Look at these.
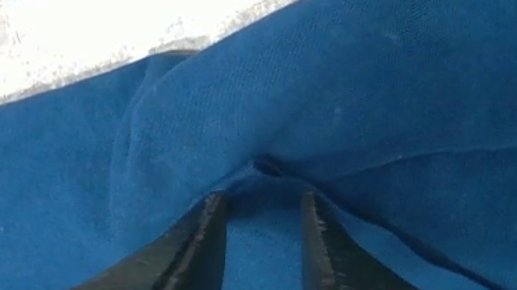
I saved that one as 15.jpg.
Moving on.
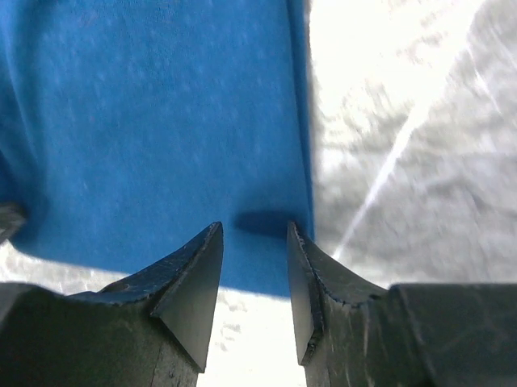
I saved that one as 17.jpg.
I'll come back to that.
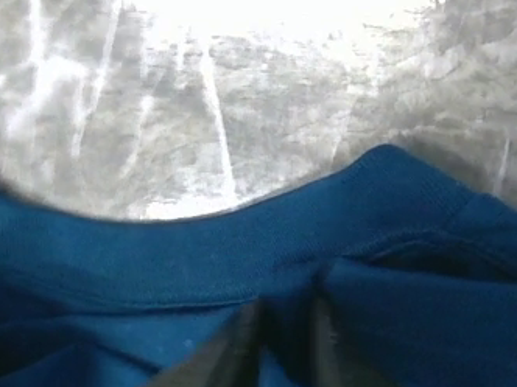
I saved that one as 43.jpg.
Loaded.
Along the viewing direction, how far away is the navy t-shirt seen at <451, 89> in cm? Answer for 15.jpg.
I'd estimate 13.7 centimetres.
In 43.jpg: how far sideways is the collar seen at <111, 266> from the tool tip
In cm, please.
Estimate: 5.0 centimetres to the left.
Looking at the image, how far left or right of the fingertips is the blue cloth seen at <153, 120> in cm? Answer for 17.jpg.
About 5.0 centimetres to the left.
